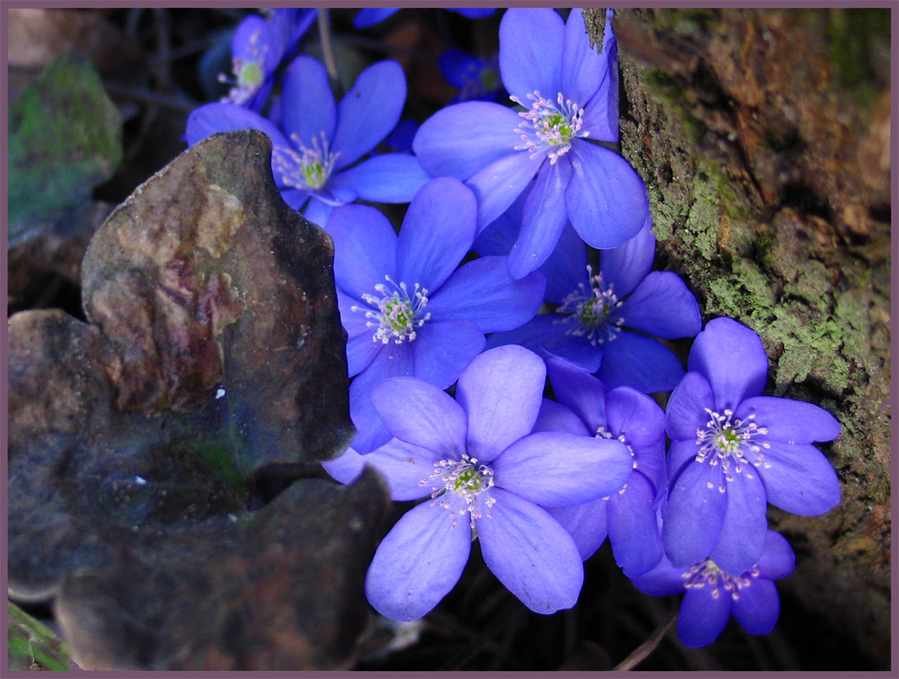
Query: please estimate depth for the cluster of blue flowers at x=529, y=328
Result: ~4.1 inches
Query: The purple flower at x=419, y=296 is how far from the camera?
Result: ~4.2 inches
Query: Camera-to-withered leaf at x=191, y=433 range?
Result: ~3.6 inches
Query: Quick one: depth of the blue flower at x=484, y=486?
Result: ~3.8 inches
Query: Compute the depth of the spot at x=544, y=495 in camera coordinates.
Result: ~3.6 inches
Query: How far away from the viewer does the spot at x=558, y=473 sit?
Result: ~3.6 inches
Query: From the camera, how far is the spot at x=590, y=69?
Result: ~3.9 inches
